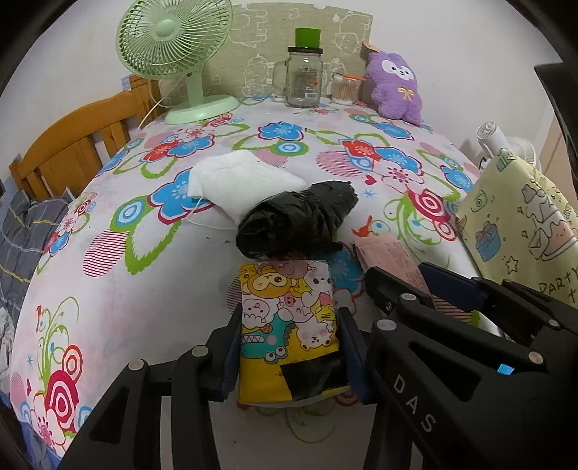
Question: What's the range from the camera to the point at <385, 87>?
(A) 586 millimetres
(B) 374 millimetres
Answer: (B) 374 millimetres

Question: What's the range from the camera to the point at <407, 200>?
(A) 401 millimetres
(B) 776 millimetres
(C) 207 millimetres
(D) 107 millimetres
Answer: (C) 207 millimetres

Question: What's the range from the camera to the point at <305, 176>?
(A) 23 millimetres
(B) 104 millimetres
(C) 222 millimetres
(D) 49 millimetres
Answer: (C) 222 millimetres

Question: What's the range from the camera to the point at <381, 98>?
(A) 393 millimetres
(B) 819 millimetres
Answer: (A) 393 millimetres

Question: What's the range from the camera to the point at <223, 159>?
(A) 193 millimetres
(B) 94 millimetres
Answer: (A) 193 millimetres

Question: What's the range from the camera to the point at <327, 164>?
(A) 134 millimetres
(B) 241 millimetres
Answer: (B) 241 millimetres

